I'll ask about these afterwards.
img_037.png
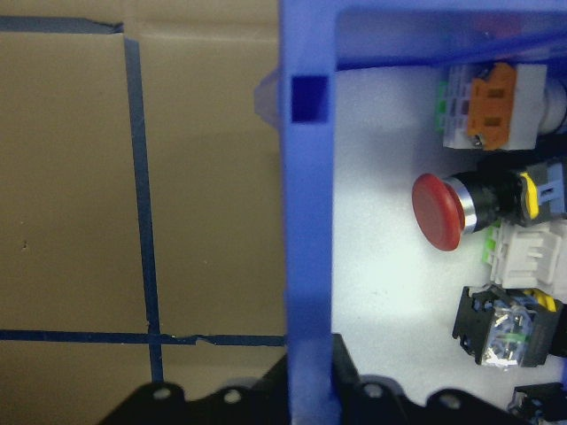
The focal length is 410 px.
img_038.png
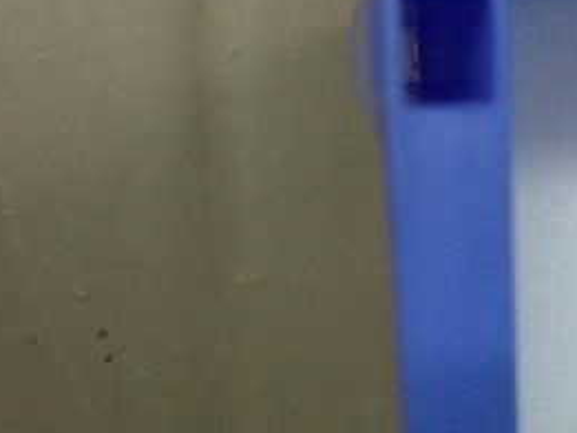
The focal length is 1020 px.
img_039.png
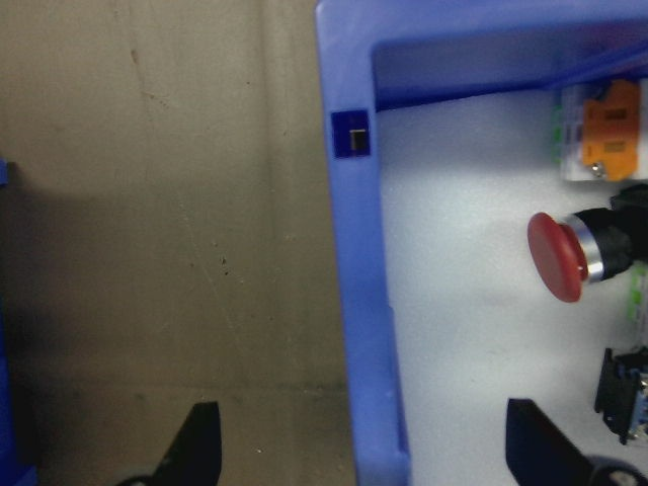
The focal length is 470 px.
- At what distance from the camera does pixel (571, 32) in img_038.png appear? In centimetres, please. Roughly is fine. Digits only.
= 22
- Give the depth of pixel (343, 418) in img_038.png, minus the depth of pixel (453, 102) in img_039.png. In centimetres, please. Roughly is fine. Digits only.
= 5
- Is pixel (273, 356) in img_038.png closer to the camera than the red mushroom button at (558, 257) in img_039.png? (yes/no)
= no
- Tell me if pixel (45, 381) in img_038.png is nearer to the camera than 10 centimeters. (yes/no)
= no
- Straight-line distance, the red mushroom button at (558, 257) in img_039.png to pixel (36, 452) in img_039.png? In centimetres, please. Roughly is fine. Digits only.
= 31
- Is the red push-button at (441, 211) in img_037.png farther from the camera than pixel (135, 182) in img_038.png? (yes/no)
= no
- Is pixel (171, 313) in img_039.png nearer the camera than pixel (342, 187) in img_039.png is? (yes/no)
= no
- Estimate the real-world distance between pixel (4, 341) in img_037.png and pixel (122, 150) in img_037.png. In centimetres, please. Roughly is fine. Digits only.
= 20
